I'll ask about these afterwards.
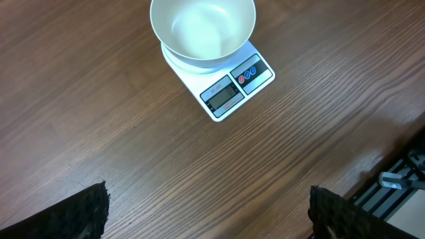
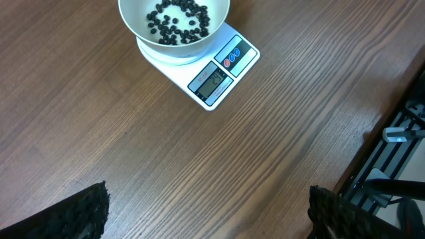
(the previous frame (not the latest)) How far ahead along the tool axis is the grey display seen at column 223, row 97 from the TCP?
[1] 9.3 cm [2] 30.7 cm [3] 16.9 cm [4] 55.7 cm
2
